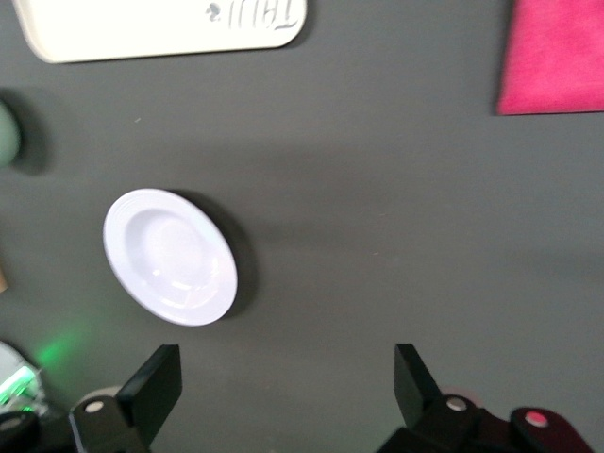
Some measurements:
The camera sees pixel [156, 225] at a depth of 0.532 m.
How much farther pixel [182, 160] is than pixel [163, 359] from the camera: 0.350 m.
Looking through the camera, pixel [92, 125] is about 0.510 m away.
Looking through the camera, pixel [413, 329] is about 0.479 m away.
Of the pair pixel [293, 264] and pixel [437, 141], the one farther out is pixel [293, 264].
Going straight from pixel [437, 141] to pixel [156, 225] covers 0.396 m.
